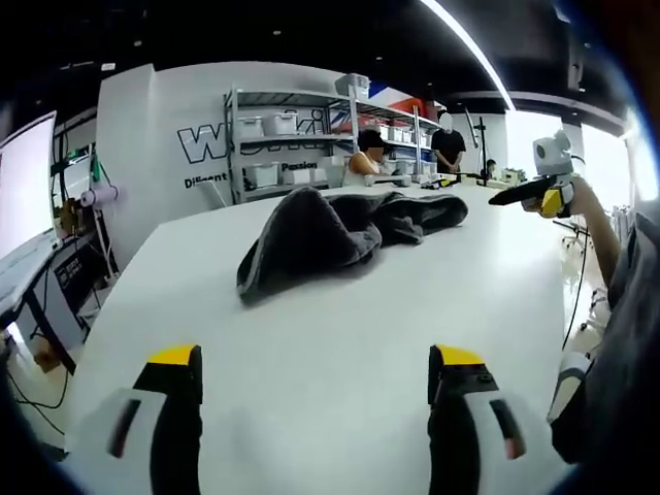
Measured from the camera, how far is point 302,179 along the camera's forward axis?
2411 mm

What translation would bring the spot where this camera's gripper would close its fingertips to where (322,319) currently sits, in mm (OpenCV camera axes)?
(0, 23, 93)

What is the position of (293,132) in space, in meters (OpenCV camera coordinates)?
(-0.328, -1.199, 2.033)

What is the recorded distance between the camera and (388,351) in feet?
0.548

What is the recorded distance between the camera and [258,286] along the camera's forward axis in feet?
0.935

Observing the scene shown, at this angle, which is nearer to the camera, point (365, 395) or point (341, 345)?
point (365, 395)

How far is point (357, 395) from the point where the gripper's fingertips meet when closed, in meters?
0.062

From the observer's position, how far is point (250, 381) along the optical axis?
0.471 feet

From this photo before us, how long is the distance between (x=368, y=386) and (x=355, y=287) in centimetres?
14.2

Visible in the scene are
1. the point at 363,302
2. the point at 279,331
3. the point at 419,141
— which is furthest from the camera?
the point at 419,141

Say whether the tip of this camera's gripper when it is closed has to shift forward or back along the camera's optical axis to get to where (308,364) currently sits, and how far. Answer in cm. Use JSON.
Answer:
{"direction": "forward", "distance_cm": 3.7}

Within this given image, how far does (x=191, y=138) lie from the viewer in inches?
77.40

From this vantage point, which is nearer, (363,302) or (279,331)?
(279,331)

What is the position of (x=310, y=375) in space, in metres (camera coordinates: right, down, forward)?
(-0.011, 0.101, 0.150)

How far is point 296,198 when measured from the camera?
0.252 meters

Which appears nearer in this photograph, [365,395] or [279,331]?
[365,395]

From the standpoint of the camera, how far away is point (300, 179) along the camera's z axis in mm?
2394

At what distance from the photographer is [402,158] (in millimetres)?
3763

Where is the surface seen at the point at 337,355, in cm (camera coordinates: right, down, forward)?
(1.1, 9.2, 17.0)

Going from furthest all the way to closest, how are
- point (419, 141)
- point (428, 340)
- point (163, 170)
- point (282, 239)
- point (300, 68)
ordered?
1. point (419, 141)
2. point (300, 68)
3. point (163, 170)
4. point (282, 239)
5. point (428, 340)

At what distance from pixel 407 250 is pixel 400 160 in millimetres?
3580

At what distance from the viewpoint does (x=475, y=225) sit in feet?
1.544

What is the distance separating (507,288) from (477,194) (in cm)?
102.1

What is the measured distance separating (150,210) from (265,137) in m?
1.558

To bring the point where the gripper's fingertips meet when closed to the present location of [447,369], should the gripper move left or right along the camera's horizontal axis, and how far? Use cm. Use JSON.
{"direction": "right", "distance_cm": 5.1}

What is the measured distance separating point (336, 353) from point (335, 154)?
326.5 centimetres

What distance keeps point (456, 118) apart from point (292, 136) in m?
5.037
